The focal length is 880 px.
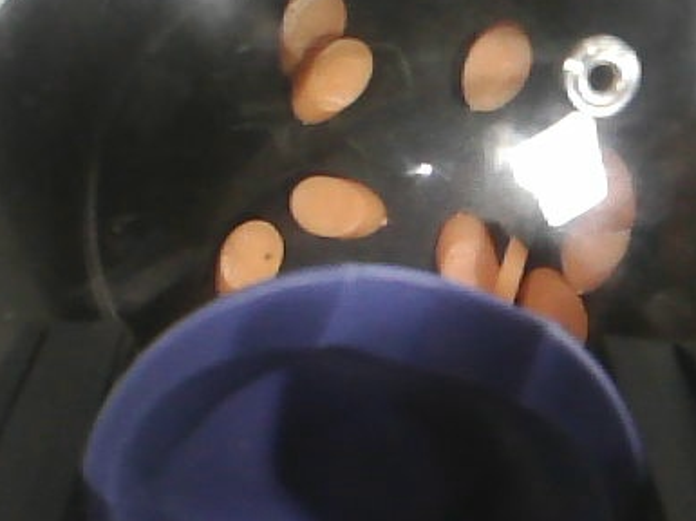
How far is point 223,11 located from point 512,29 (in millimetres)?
78

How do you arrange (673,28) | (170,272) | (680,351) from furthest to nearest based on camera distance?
(170,272) → (673,28) → (680,351)

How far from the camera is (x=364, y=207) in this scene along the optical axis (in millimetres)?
247

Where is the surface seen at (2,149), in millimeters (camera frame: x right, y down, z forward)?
(-89, -29, 230)

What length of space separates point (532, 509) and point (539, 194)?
163 millimetres

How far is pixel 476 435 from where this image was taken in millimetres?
87

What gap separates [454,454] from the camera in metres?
0.09

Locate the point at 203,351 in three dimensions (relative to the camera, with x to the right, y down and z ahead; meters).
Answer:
(-0.013, 0.008, 0.081)

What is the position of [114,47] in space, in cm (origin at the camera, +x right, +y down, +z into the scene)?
(-6.3, -5.7, 23.6)

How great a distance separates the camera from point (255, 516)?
89 millimetres

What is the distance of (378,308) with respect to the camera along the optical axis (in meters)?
0.08

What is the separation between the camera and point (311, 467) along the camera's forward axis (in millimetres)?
88

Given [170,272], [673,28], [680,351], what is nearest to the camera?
[680,351]

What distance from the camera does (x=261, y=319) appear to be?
0.08 metres

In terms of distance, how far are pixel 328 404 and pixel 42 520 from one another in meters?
0.03

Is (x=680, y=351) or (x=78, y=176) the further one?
(x=78, y=176)

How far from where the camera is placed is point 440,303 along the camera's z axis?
0.269 ft

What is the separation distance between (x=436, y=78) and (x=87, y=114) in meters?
0.10

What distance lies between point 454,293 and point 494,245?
6.53 inches

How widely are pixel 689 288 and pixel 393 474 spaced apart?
17.0cm

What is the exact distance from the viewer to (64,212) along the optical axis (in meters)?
0.24

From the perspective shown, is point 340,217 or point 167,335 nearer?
point 167,335

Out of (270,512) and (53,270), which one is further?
(53,270)
